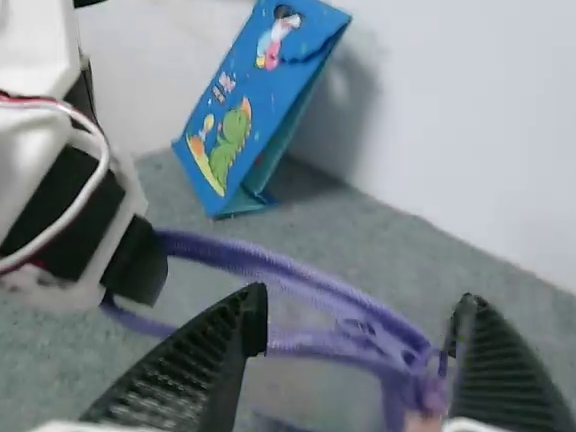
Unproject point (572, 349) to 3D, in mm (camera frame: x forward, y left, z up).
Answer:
(376, -241, -113)

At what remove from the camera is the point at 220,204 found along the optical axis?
0.524 metres

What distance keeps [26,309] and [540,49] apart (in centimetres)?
50.3

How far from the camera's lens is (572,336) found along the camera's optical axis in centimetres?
38.7

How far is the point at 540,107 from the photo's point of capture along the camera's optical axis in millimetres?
395

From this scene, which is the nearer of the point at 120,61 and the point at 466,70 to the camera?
the point at 466,70

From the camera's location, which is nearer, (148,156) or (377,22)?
(377,22)

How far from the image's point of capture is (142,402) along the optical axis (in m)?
0.082

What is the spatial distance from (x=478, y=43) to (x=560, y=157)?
13.0 cm

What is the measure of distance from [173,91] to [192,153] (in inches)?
11.57

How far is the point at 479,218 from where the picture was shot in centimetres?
48.0

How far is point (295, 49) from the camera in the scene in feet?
1.581

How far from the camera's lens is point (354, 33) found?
1.683 ft

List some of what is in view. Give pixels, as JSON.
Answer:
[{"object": "zip", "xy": [306, 286]}]

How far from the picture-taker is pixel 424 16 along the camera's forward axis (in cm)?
44.6

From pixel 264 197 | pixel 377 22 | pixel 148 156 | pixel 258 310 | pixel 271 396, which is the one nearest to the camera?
pixel 258 310

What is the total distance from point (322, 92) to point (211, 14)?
0.242m

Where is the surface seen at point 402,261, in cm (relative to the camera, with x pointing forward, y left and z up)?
(47.1, -12.0, -4.8)
